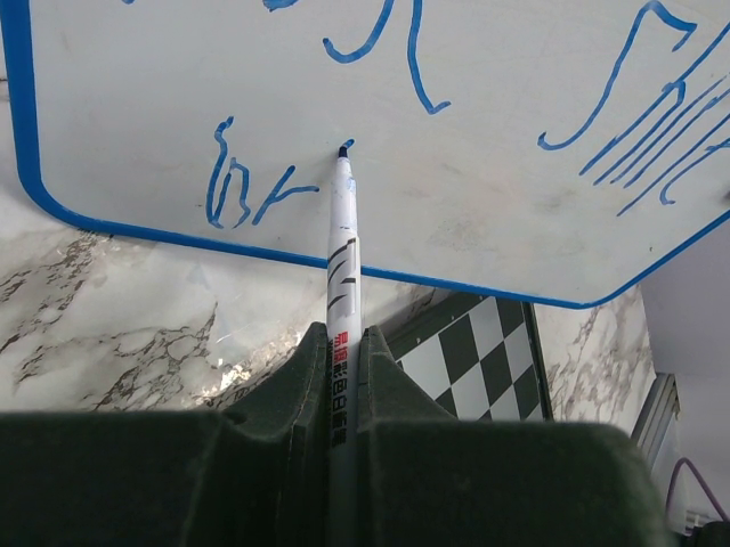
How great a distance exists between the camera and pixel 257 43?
11.7 cm

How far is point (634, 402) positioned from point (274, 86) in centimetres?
66.4

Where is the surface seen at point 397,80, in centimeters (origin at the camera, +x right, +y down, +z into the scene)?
(0.9, -5.9, 13.1)

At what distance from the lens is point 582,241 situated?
0.712 feet

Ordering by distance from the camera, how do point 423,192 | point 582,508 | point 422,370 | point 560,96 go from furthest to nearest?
point 422,370, point 423,192, point 560,96, point 582,508

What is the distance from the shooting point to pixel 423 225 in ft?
0.613

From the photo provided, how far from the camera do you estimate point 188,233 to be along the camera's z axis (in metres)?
0.167

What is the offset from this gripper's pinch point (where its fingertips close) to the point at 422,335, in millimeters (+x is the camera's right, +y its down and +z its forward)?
(38, 14, 111)

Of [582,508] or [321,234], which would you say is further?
[321,234]

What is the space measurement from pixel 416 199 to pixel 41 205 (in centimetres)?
13.0

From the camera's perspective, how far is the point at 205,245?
0.174m

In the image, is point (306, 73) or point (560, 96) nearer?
point (306, 73)

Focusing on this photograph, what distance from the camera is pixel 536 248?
214 mm

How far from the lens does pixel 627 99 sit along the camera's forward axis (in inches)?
6.03

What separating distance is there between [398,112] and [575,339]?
407 mm

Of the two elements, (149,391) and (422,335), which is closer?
(149,391)

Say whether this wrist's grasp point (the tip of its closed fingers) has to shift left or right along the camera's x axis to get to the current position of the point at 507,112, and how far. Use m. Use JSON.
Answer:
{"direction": "right", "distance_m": 0.052}

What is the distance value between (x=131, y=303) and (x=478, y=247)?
14.8 cm

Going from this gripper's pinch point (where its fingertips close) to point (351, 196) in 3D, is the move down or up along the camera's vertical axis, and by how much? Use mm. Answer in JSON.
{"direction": "up", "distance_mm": 45}

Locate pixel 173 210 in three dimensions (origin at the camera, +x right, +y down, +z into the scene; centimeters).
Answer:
(-6.8, -2.4, 15.6)

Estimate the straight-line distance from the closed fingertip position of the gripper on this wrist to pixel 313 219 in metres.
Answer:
0.051

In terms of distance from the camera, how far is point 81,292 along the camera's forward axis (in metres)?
0.159

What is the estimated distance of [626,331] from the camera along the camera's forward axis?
0.595 m

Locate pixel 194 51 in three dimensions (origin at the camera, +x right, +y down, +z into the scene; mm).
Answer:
(-45, -59, 116)

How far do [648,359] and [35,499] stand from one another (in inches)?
30.80

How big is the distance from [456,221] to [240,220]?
8.8 cm

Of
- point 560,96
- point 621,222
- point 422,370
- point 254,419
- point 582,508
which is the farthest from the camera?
point 422,370
